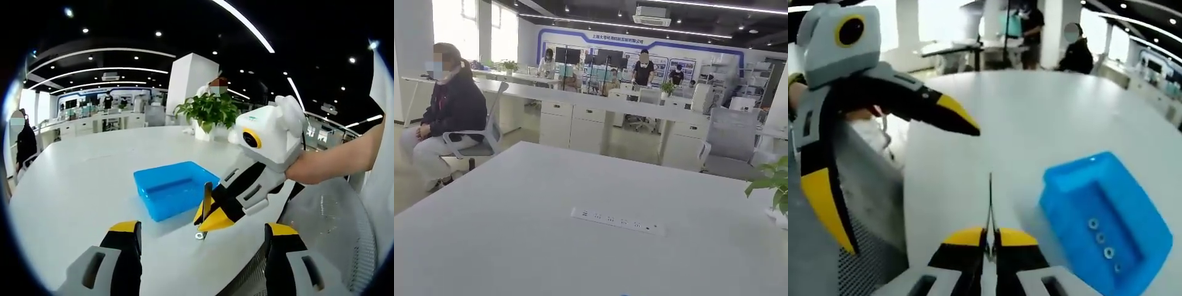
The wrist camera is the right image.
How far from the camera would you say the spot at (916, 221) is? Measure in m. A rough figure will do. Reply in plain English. The spot at (916, 221) has a depth from the camera of 0.17 m.
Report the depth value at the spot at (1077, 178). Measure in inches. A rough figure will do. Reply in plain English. The range from the camera to the spot at (1077, 178) is 7 in.
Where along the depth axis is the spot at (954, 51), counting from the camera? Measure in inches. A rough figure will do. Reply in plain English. The spot at (954, 51) is at a depth of 23 in.
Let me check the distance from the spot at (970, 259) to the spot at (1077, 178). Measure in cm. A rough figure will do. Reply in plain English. The real-world distance between the spot at (970, 259) and the spot at (1077, 178) is approximately 18 cm.
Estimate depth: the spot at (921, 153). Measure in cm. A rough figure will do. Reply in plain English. In this image, the depth of the spot at (921, 153) is roughly 26 cm.
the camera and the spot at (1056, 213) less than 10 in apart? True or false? True.
